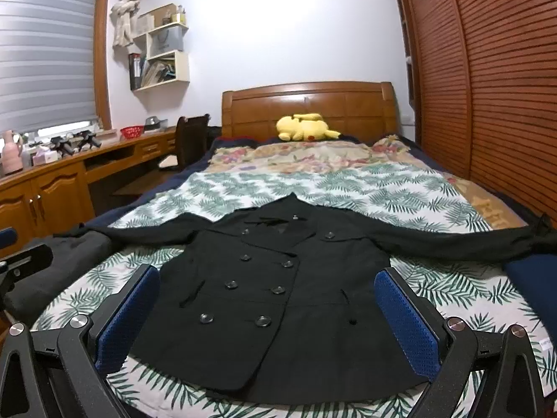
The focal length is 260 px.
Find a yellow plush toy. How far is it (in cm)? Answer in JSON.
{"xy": [306, 128], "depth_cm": 182.8}
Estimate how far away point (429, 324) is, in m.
0.07
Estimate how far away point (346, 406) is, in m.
0.20
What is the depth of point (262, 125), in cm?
207.6
